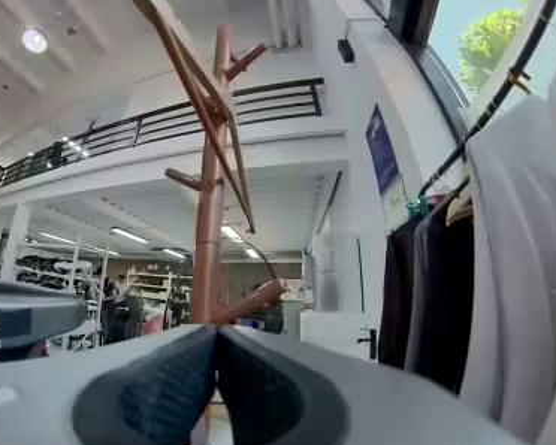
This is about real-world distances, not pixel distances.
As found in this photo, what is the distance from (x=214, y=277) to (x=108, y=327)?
3.373 meters

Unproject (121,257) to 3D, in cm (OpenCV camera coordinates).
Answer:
(-370.9, 90.5, 455.7)

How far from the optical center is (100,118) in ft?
10.532

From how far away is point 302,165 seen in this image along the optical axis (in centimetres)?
222.1

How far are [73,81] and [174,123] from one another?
3.424 meters

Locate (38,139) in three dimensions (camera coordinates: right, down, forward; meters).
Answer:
(-5.304, -1.919, 3.083)

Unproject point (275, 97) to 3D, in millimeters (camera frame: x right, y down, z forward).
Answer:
(27, -1626, 2756)

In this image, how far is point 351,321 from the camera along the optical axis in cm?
167.8

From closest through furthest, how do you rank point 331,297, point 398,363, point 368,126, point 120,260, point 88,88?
point 398,363
point 368,126
point 331,297
point 88,88
point 120,260

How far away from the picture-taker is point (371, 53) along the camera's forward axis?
1.158 meters

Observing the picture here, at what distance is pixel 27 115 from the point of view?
9.946 feet

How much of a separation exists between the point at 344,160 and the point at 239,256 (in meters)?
3.557

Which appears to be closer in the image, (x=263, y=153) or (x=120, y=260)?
(x=263, y=153)

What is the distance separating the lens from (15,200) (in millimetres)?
2407

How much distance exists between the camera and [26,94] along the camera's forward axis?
2878mm

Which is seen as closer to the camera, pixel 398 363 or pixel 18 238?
pixel 398 363

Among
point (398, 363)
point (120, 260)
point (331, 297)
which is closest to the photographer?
point (398, 363)

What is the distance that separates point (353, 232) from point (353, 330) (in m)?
0.812

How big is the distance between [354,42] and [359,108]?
464 millimetres

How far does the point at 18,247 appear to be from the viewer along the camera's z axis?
89.28 inches

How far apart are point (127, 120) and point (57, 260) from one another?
244.0 centimetres

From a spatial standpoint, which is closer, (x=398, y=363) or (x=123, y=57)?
(x=398, y=363)

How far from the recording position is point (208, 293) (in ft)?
0.767
